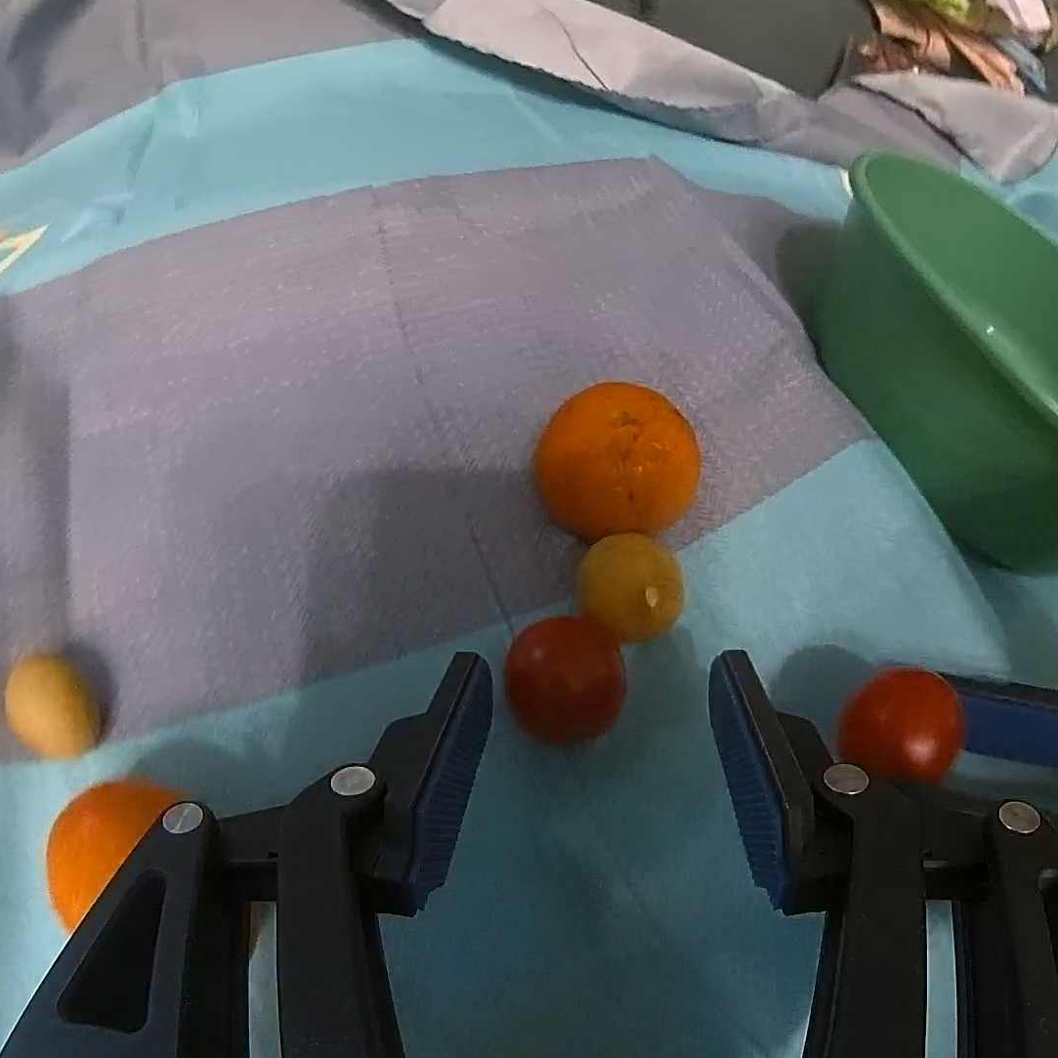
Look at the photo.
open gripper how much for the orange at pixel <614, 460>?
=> 4 cm
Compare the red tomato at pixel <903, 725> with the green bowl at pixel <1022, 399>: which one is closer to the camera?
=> the red tomato
